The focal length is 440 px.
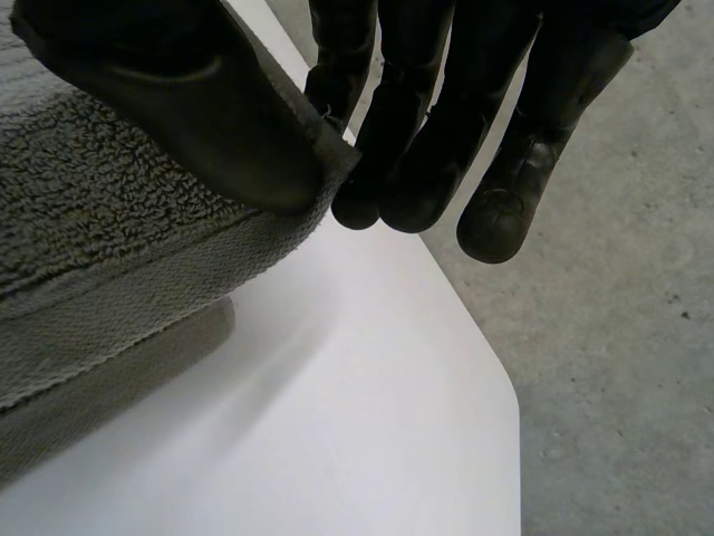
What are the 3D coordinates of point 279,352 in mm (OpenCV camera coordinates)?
(-41, 48, 242)

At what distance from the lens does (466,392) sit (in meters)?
0.439

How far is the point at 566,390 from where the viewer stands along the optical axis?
0.562 metres

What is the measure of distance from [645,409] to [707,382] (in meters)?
0.073

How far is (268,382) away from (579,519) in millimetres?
601

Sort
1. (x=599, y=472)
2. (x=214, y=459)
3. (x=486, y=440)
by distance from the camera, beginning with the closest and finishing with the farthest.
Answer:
(x=214, y=459), (x=486, y=440), (x=599, y=472)

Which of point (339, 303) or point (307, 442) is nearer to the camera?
point (307, 442)

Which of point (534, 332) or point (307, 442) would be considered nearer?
point (307, 442)

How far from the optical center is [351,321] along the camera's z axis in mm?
323

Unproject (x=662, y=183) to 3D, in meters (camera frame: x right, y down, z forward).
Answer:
(0.329, -0.086, 0.464)

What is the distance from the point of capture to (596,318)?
20.67 inches

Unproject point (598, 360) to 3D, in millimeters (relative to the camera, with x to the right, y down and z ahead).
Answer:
(302, 118, 537)

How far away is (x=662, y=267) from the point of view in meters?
0.486

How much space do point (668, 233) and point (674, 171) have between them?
6.7cm

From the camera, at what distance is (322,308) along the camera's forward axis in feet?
0.980

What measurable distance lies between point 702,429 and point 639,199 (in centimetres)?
28.9

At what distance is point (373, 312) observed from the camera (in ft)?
1.168

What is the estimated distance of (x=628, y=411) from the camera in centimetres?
54.1

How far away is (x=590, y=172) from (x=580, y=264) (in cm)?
10.6

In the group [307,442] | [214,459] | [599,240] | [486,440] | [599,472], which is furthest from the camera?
[599,472]

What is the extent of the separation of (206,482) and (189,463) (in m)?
0.011

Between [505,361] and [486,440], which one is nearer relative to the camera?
[486,440]

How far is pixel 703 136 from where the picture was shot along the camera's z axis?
44.1 cm
